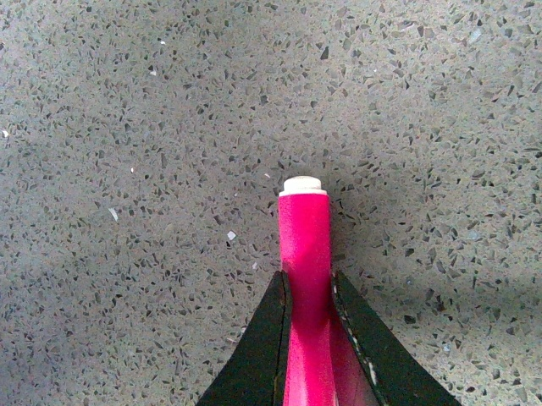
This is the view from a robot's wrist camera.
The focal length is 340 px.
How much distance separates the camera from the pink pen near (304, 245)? About 0.093m.
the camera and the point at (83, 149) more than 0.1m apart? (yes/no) Yes.
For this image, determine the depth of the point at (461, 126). About 0.101m.
